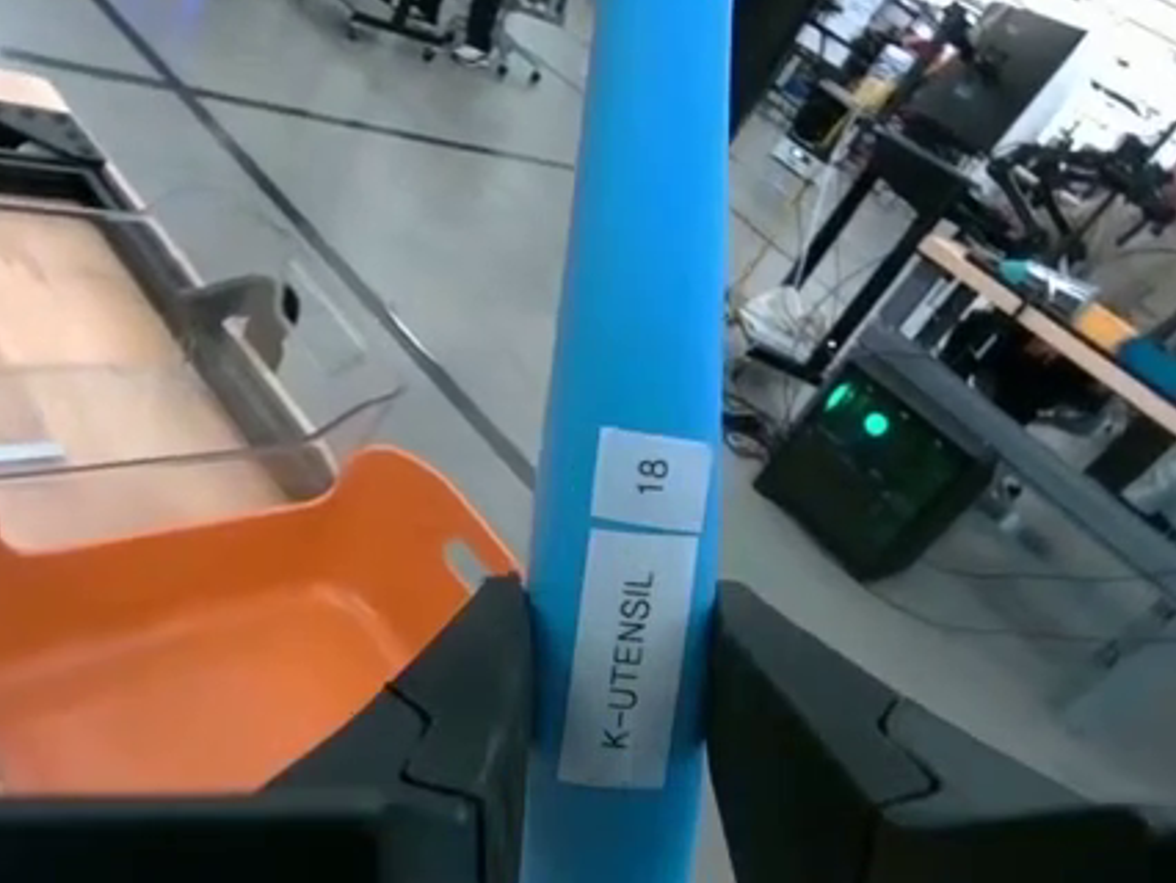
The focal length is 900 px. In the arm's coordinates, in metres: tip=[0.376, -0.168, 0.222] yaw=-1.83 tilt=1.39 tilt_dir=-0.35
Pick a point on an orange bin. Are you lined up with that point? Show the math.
Orange bin: pixel (164, 655)
Going straight down, the gripper lands at: (618, 616)
Offset right in the picture ≈ -0.059 m
Offset up in the picture ≈ 0.173 m, ignoring height (the point only appears below the landing spot because of the viewpoint)
Picture right, in the arm's axes = (cos(yaw), sin(yaw)) = (cos(-1.83), sin(-1.83)) = (-0.256, -0.967)
Picture up, in the arm's axes = (-sin(yaw), cos(yaw)) = (0.967, -0.256)
Move = offset right × picture right + offset up × picture up = -0.059 × (-0.256, -0.967) + 0.173 × (0.967, -0.256) = (0.182, 0.013) m
Goal = tip + move = (0.376, -0.168) + (0.182, 0.013) = (0.558, -0.155) m
Length of the move = √(0.182² + 0.013²) = 0.182 m
Lined up (within 0.02 m)? 0.182 ≥ 0.02, so no
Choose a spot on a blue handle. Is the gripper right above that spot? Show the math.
Blue handle: pixel (625, 553)
Going straight down, the gripper lands at: (618, 616)
Offset right in the picture ≈ -0.007 m
Offset up in the picture ≈ -0.007 m, ignoring height (the point only appears above the landing spot because of the viewpoint)
Picture right, in the arm's axes = (cos(yaw), sin(yaw)) = (cos(-1.83), sin(-1.83)) = (-0.256, -0.967)
Picture up, in the arm's axes = (-sin(yaw), cos(yaw)) = (0.967, -0.256)
Move = offset right × picture right + offset up × picture up = -0.007 × (-0.256, -0.967) + (-0.007) × (0.967, -0.256) = (-0.005, 0.009) m
Goal = tip + move = (0.376, -0.168) + (-0.005, 0.009) = (0.371, -0.159) m
Length of the move = √((-0.005)² + 0.009²) = 0.010 m
Lined up (within 0.02 m)? 0.010 < 0.02, so yes
